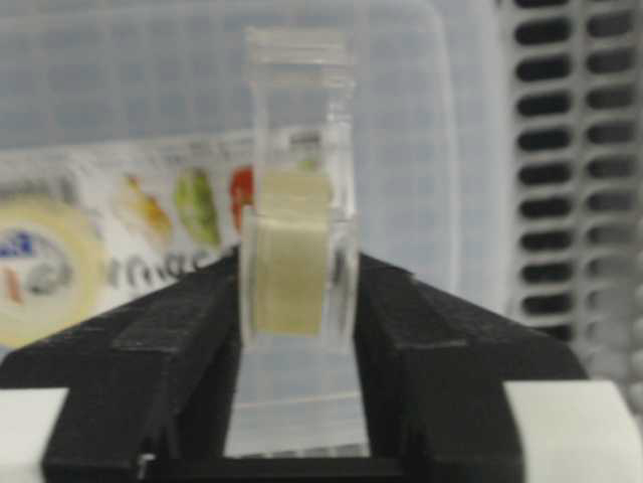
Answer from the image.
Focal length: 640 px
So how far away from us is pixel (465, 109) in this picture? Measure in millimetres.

194 mm.

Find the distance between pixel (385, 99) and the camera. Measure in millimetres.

193 mm.

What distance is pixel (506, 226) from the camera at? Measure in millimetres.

200 mm.

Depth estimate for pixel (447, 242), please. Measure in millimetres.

202 mm.

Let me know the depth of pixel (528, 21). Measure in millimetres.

264 mm.

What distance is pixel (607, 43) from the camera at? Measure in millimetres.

262 mm.

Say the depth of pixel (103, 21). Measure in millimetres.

185 mm.

